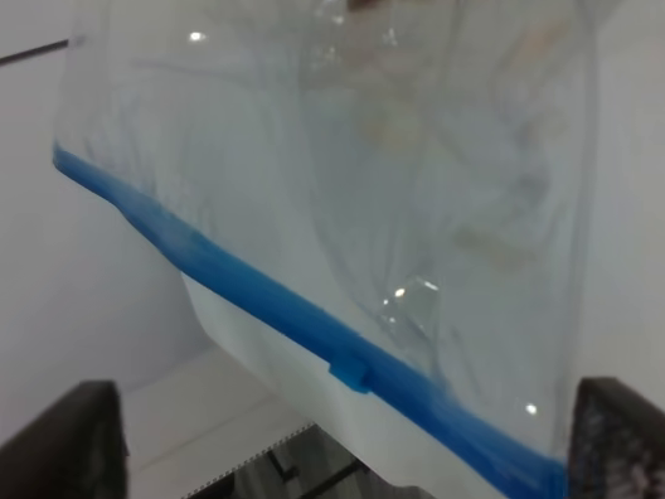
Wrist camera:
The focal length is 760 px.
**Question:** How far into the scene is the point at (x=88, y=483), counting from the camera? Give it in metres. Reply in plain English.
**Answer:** 0.106 m from the camera.

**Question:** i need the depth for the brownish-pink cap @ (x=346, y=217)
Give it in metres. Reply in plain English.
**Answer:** I can't answer that: there isn't a brownish-pink cap in the photo.

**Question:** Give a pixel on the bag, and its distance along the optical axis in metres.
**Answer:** (x=422, y=146), 0.312 m

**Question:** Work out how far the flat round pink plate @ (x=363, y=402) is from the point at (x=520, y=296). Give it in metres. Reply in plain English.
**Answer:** I don't see the flat round pink plate anywhere in the frame.

